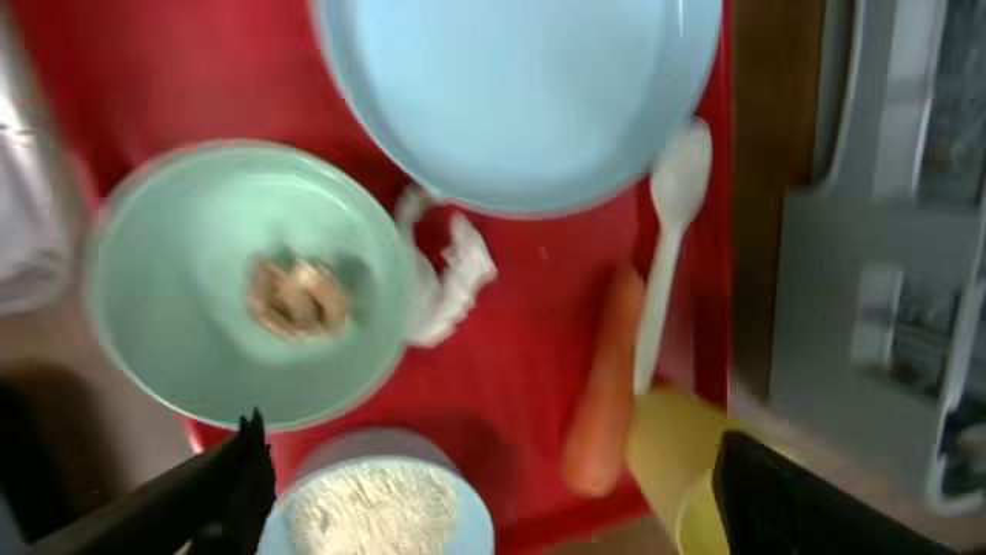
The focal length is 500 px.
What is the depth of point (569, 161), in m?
0.252
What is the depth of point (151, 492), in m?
0.068
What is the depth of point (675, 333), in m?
0.305
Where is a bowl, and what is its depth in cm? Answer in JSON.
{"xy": [231, 202], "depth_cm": 20.6}
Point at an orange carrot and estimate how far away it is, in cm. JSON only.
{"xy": [593, 455], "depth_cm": 27.8}
